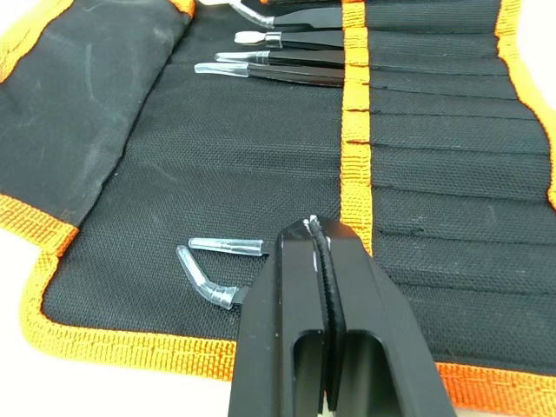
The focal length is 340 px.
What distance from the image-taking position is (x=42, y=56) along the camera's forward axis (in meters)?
0.14

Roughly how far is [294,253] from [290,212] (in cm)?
3.6

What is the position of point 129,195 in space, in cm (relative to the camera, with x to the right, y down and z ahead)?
(-5.1, -0.3, 11.7)

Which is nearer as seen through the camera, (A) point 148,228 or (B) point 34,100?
(A) point 148,228

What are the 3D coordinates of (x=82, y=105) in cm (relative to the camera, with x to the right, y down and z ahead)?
(-7.7, -3.9, 13.3)

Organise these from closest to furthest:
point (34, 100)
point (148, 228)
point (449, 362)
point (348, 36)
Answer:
point (449, 362) < point (148, 228) < point (34, 100) < point (348, 36)

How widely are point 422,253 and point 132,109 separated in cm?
11.8

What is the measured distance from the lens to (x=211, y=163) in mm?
124

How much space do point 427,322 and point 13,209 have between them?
0.13 meters

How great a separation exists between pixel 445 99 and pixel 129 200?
0.12 m

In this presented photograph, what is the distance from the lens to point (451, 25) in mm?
149

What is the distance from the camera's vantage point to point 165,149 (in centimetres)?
12.8

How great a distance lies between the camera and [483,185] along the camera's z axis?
109 mm

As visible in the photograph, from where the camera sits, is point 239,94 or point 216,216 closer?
point 216,216

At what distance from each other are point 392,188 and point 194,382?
0.272ft

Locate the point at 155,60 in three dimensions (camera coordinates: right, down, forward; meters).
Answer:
(-0.054, -0.064, 0.150)

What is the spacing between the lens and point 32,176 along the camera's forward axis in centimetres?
11.8

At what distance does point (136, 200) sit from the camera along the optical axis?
0.379ft

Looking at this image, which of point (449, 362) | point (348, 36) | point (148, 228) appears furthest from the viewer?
point (348, 36)

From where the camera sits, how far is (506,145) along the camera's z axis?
115mm

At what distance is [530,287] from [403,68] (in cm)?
9.5

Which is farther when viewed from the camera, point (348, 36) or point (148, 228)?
point (348, 36)

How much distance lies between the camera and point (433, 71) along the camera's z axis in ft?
0.46
